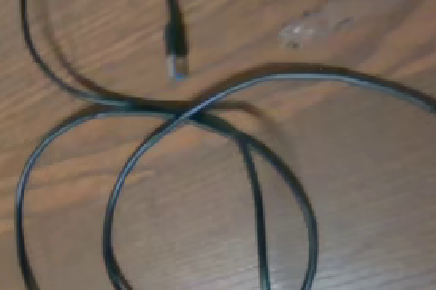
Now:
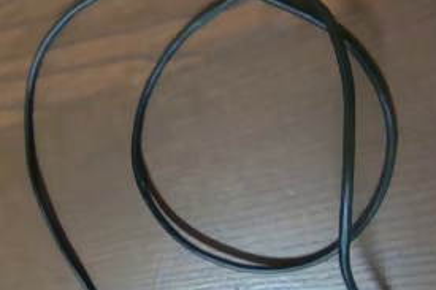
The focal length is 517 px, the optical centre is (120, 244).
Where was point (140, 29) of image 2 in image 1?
[103, 150]
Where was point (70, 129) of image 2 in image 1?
[53, 233]
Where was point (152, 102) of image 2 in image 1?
[118, 208]
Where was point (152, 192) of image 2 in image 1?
[123, 284]
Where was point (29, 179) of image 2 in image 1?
[22, 277]
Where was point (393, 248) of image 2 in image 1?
out of view
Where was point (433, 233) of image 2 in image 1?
out of view
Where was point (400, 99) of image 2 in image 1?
[315, 198]
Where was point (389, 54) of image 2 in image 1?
[301, 163]
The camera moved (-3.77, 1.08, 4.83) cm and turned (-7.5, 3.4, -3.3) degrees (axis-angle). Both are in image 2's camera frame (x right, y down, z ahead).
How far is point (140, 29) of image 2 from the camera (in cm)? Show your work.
Match in image 1: (103, 150)
Lens distortion: small
Corrected for the turn = (103, 150) rotated by (7.5, -3.4, 3.3) degrees = (79, 76)
Parallax in x = 79 - 140 = -61 px
Pixels from centre = 79 - 120 = -41 px
Depth = (focal length * move right - pixels from centre * move ahead) / parallax = (517 * (-3.77) - (-41) * 4.83) / (-61) = (-1949.09 - (-198.03)) / (-61) = -1751.06 / (-61) = 28.7 cm
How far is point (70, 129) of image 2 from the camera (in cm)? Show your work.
Match in image 1: (53, 233)
Lens distortion: small
Corrected for the turn = (53, 233) rotated by (7.5, -3.4, 3.3) degrees = (23, 159)
Parallax in x = 23 - 70 = -47 px
Pixels from centre = 23 - 120 = -97 px
Depth = (focal length * move right - pixels from centre * move ahead) / parallax = (517 * (-3.77) - (-97) * 4.83) / (-47) = (-1949.09 - (-468.51)) / (-47) = -1480.58 / (-47) = 31.5 cm
